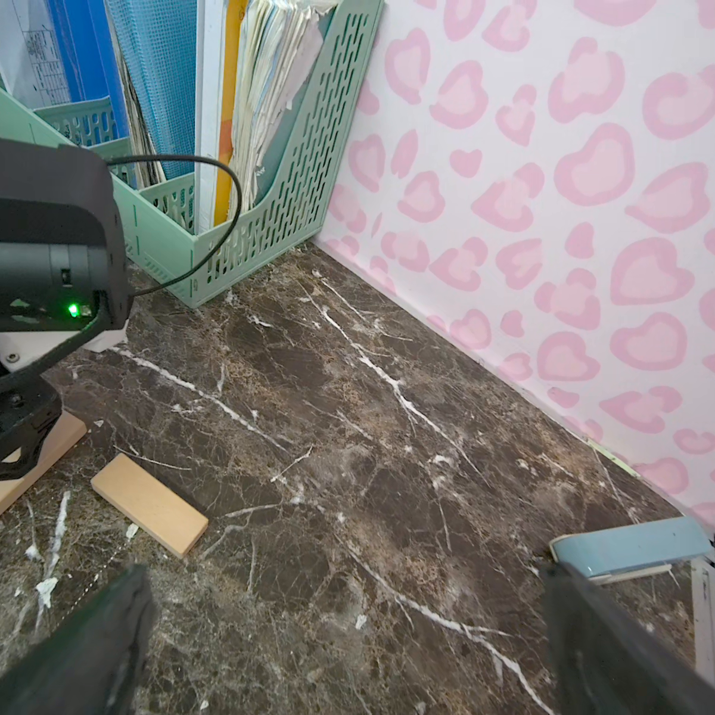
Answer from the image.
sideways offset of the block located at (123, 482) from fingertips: 7.0 in to the left
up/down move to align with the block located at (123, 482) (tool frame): 5.2 in down
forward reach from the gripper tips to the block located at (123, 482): 6.9 in
